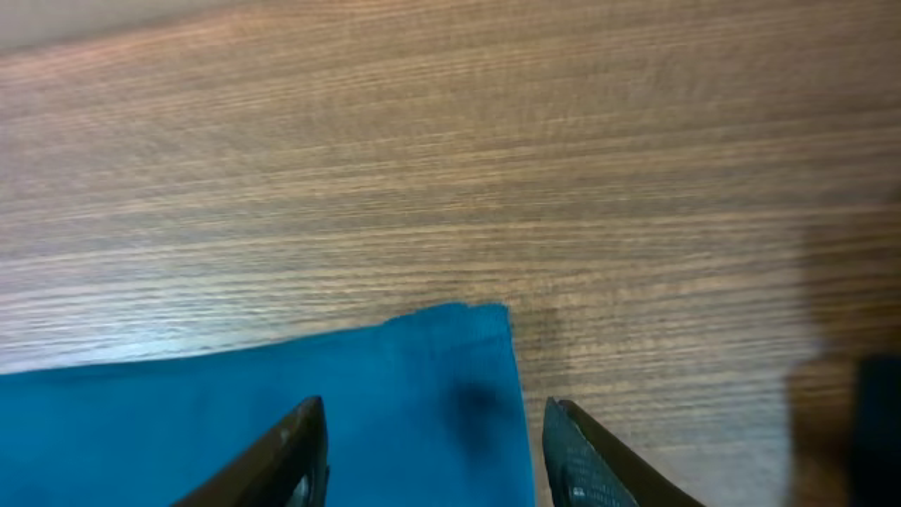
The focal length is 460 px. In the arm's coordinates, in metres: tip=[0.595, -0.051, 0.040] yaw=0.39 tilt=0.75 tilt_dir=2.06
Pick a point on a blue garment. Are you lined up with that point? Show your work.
Blue garment: pixel (120, 431)
Going straight down, the gripper lands at: (458, 414)
Error right in the image ~ -0.110 m
Error up in the image ~ -0.008 m
Image right, in the arm's axes = (cos(yaw), sin(yaw)) = (cos(0.39), sin(0.39)) = (0.925, 0.380)
Image up, in the arm's axes = (-sin(yaw), cos(yaw)) = (-0.380, 0.925)
Move = error right * image right + error up * image up = -0.110 * (0.925, 0.380) + (-0.008) * (-0.380, 0.925) = (-0.099, -0.049) m
New position = tip + move = (0.595, -0.051) + (-0.099, -0.049) = (0.496, -0.100) m
Distance to move = sqrt((-0.099)**2 + (-0.049)**2) = 0.110 m
Lined up (within 0.02 m)? 0.110 >= 0.02, so no
